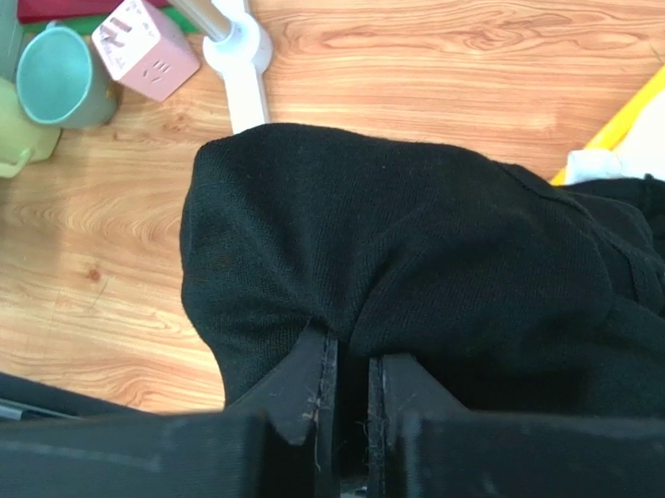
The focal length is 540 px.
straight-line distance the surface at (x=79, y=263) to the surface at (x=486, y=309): 52 centimeters
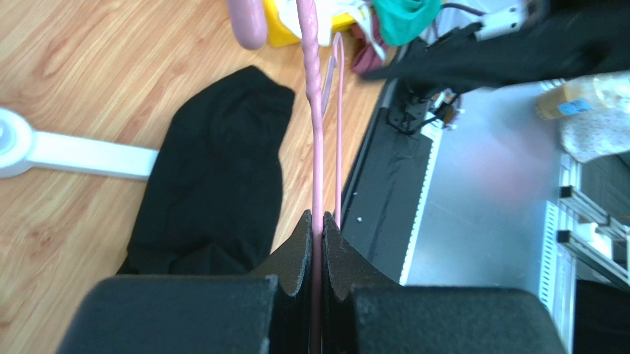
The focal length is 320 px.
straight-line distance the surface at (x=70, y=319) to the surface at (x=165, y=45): 31 centimeters
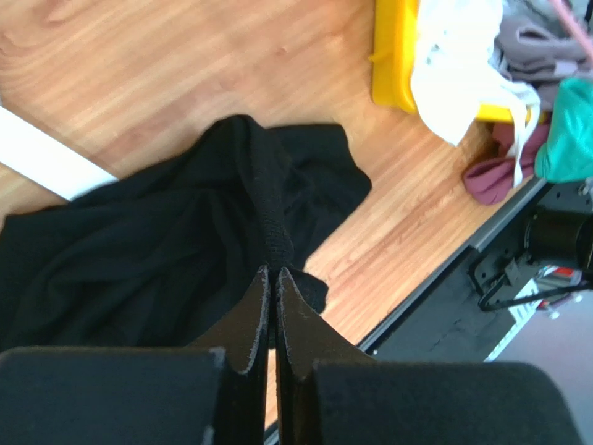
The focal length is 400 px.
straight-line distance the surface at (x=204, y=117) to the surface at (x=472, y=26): 22 centimeters
